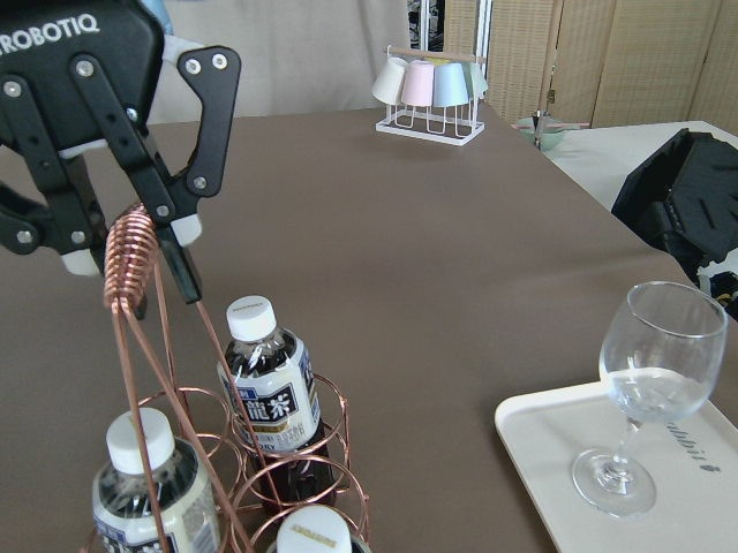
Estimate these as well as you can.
Which one is deeper in the image, point (458, 489) or point (672, 95)? Point (672, 95).
Which lies at a shorter distance from the camera: point (585, 106) or point (451, 98)? Point (451, 98).
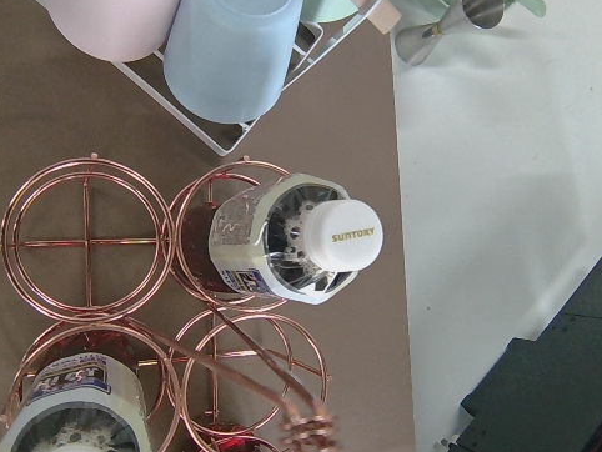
Which one is deeper in the image, point (445, 431) or point (217, 272)? Point (445, 431).
Which lies at a shorter distance from the camera: point (0, 182) or point (576, 246)? Point (0, 182).
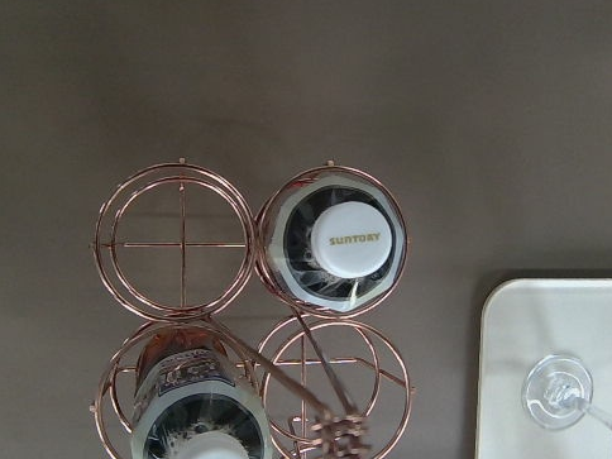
Which one is deeper in the image, point (605, 310) or point (142, 120)? Point (605, 310).
